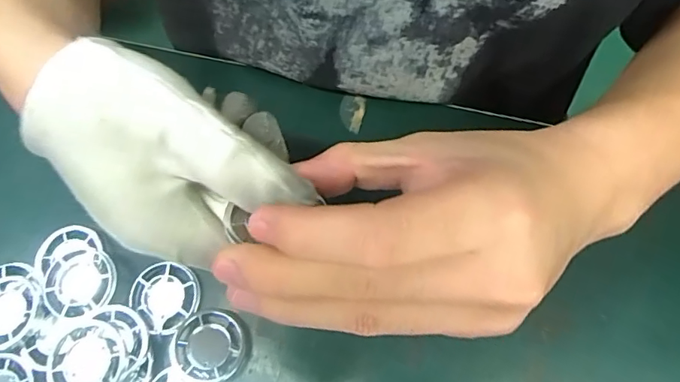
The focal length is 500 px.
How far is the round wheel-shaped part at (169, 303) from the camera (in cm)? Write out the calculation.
Edges: (165, 261), (165, 335)
True span ≈ 4.1 cm
Apparent span = 335 - 261 = 74 px
Distance = focal length × true span / apparent span = 500 × 4.1 / 74 = 27.7 cm
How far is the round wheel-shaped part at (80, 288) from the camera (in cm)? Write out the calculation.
Edges: (44, 283), (115, 283)
True span ≈ 3.9 cm
Apparent span = 115 - 44 = 71 px
Distance = focal length × true span / apparent span = 500 × 3.9 / 71 = 27.5 cm
